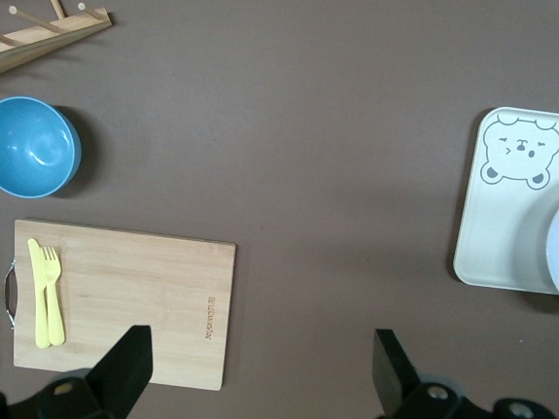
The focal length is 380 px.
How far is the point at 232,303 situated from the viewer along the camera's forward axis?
0.585 meters

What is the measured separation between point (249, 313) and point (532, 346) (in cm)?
45.0

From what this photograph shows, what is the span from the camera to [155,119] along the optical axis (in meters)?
0.548

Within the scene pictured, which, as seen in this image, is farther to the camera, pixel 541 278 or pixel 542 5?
pixel 541 278

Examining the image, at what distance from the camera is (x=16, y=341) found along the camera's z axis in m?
0.593

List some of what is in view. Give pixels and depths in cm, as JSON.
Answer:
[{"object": "yellow fork", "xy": [52, 295], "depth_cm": 57.4}, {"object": "board", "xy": [129, 305], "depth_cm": 57.9}]

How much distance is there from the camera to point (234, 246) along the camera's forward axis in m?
0.561

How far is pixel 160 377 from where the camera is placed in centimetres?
59.6

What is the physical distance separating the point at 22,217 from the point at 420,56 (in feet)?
2.078

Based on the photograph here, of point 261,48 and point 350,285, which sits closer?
point 261,48

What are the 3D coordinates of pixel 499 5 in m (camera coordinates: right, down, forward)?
(0.307, -0.286, 0.515)

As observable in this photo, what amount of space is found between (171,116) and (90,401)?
1.625 feet

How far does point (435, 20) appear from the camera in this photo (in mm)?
520

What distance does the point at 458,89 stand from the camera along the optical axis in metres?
0.533

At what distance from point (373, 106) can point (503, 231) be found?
0.271m

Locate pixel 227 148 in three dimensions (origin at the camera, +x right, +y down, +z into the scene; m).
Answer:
(-0.075, -0.089, 0.552)

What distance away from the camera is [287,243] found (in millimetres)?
570

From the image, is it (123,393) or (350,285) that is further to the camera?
(350,285)
